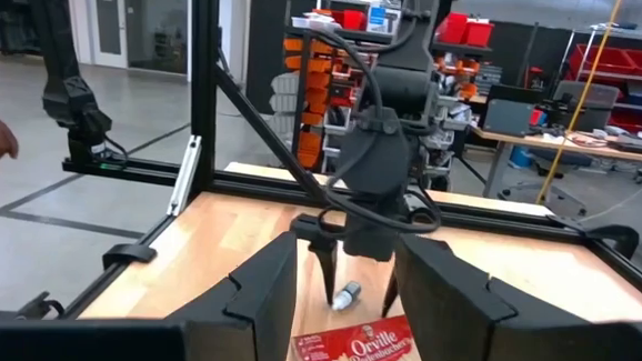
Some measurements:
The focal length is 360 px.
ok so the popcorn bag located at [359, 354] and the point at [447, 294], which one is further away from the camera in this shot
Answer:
The popcorn bag located at [359, 354] sits farther back.
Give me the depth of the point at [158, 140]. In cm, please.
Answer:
Estimated at 330.6 cm.
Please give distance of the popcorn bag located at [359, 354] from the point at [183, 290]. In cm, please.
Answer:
The distance is about 21.3 cm.
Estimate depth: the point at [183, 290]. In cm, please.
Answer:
Close to 41.4 cm.
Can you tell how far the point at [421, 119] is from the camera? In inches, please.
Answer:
The camera is 14.4 in from the point at [421, 119].
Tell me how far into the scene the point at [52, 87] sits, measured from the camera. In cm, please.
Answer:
Estimated at 61.9 cm.
